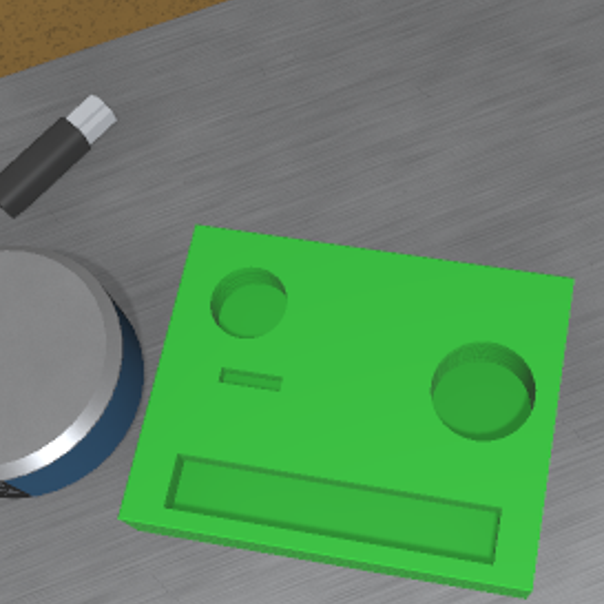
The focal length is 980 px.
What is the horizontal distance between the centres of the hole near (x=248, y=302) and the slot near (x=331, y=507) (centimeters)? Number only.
8
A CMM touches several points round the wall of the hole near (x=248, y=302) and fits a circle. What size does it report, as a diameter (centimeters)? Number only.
3
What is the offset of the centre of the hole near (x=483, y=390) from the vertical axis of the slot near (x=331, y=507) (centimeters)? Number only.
6
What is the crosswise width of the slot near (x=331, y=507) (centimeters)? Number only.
2
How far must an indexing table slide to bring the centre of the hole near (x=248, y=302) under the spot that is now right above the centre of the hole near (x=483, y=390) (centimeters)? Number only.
9
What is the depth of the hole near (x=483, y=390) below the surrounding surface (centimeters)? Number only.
2
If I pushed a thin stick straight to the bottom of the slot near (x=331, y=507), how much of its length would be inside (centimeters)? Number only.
1
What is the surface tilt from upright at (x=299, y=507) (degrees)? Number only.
90
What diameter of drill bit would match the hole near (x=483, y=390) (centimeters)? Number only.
4
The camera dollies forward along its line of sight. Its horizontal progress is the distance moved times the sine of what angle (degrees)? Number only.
24
